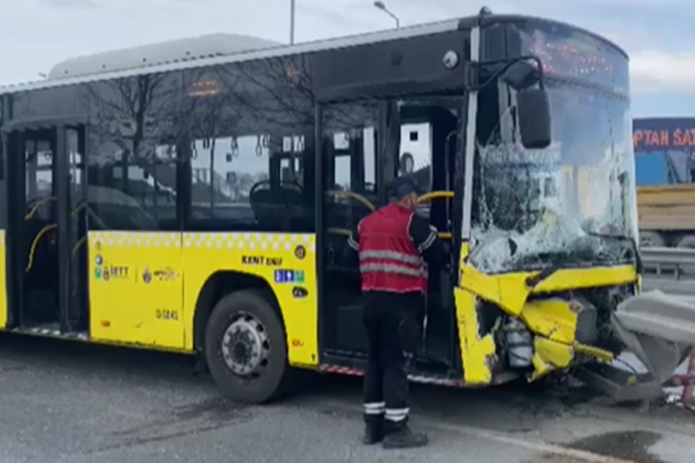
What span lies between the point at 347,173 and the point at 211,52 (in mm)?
2619

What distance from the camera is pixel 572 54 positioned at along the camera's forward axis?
7671 millimetres

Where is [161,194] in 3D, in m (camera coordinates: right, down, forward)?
(-1.67, -0.33, 9.25)

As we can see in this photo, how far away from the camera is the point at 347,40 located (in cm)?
798

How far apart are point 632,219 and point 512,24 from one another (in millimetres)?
2090

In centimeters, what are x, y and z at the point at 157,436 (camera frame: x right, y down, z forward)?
(-141, 153, 769)

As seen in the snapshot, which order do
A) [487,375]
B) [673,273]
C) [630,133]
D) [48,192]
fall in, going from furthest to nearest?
[673,273]
[48,192]
[630,133]
[487,375]

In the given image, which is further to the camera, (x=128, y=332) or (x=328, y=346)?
(x=128, y=332)

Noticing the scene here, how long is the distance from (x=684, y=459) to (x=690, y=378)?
4.80 ft

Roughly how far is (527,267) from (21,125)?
19.6ft

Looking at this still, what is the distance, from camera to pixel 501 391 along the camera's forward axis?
29.2 feet

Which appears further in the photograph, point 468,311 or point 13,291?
point 13,291

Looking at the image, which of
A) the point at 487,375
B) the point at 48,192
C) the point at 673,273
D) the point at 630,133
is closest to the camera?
the point at 487,375

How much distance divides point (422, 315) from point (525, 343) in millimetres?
766

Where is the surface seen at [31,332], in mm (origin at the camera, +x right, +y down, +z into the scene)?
(-3267, 1048, 10698)

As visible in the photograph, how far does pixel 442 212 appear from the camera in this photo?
735 cm

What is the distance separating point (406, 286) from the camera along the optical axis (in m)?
7.15

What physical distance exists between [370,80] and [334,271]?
1.50m

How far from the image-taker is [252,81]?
8602 mm

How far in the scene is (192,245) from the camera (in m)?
8.96

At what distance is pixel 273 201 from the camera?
27.5 feet

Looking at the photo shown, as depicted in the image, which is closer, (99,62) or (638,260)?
(638,260)

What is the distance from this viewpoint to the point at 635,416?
311 inches
